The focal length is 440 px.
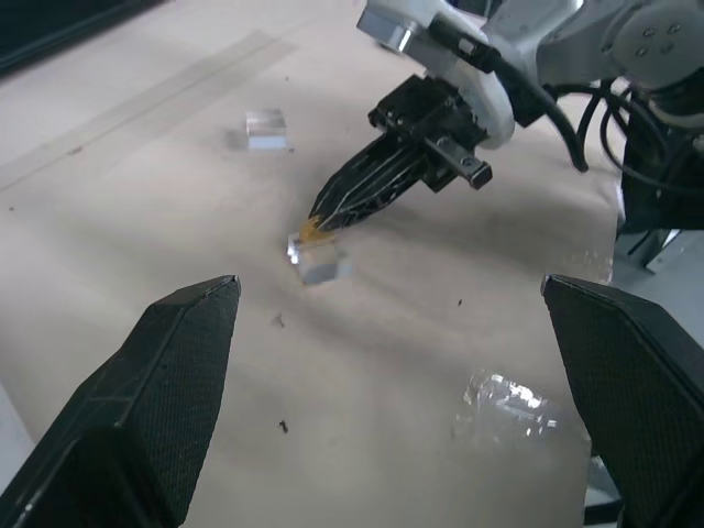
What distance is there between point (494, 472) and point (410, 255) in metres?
0.132

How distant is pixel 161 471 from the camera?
0.062m

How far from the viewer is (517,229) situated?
0.312m

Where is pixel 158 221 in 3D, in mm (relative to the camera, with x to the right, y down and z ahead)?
(-122, -27, 274)

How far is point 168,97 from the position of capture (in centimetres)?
36.6

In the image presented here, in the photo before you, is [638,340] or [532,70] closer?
[638,340]

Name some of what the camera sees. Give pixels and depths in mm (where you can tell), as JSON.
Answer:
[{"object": "clear scrap", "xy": [506, 399]}, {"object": "gold coin", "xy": [312, 231], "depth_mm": 264}]

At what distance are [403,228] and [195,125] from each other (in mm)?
187

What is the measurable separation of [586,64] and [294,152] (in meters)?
0.201

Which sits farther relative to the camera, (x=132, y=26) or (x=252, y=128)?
(x=132, y=26)

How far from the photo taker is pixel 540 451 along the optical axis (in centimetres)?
21.2

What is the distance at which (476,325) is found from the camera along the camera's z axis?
0.254 meters

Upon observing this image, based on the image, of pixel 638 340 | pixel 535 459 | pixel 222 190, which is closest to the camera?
pixel 638 340

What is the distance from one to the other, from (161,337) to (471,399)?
7.46 inches

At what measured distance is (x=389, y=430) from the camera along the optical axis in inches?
8.15

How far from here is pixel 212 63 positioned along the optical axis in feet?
1.358

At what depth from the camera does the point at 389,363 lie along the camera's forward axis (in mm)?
230

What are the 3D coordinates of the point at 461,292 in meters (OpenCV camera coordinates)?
(0.066, 0.016, 0.268)
